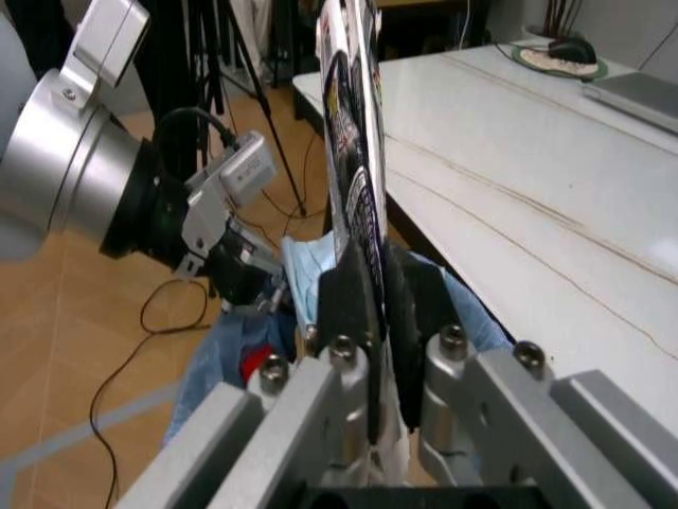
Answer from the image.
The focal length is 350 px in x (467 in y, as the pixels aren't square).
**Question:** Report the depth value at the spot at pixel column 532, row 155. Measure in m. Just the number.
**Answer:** 0.528

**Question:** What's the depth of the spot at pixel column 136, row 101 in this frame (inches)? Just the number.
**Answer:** 102.4

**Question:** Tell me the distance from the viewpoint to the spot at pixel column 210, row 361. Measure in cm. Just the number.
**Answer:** 24.7

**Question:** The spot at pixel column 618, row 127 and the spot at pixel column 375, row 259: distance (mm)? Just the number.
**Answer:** 692

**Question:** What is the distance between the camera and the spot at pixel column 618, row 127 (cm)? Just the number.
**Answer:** 59.4

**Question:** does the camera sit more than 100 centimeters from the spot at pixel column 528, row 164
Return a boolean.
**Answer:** false

